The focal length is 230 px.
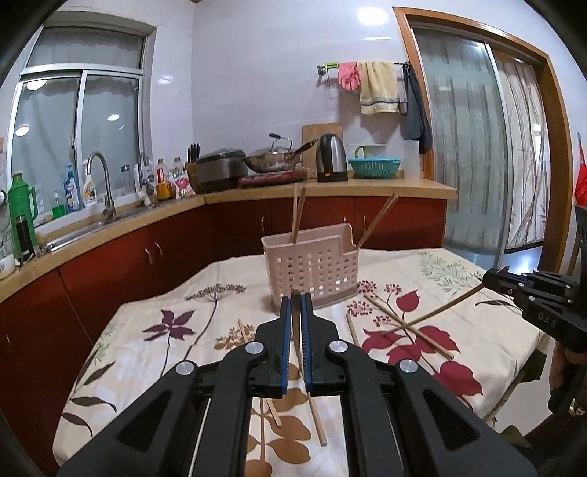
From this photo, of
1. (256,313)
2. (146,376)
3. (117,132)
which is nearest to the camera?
(146,376)

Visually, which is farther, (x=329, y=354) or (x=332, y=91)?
(x=332, y=91)

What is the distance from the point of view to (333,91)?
3.778 ft

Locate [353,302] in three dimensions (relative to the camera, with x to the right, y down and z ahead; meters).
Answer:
(0.121, 0.116, 0.445)

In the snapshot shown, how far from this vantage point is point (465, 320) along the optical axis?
1.060ft

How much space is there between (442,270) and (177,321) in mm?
664

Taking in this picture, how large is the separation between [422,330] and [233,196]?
3.007 feet

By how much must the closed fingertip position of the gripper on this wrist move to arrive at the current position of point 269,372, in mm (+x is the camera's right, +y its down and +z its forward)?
(-8, 7, -65)

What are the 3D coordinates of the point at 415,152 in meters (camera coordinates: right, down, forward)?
(0.614, -0.482, 0.955)

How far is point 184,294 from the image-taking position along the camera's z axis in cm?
56.7

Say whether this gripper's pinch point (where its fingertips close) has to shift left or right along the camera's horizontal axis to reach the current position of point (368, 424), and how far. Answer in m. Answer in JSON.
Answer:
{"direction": "right", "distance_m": 0.018}

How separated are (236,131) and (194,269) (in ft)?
3.445

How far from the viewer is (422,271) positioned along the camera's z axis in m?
0.526

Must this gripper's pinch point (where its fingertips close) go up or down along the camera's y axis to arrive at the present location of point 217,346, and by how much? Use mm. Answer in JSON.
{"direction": "down", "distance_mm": 138}

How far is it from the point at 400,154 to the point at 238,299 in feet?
4.001

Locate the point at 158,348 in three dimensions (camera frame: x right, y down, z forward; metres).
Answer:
(-0.257, 0.190, 0.334)

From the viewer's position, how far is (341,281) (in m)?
0.440

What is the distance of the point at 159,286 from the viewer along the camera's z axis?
2.566ft

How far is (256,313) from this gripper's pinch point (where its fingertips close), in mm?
334

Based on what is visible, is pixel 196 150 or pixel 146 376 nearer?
pixel 146 376

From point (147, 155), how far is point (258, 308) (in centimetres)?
146.9

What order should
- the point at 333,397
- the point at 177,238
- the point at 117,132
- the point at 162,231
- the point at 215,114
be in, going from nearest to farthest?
1. the point at 333,397
2. the point at 162,231
3. the point at 177,238
4. the point at 117,132
5. the point at 215,114

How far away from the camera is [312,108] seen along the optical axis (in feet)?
4.054

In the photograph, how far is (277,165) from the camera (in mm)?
1095

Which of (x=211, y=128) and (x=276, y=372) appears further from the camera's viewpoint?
(x=211, y=128)

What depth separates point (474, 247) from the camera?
1.390m

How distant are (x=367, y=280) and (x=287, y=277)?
0.743 feet
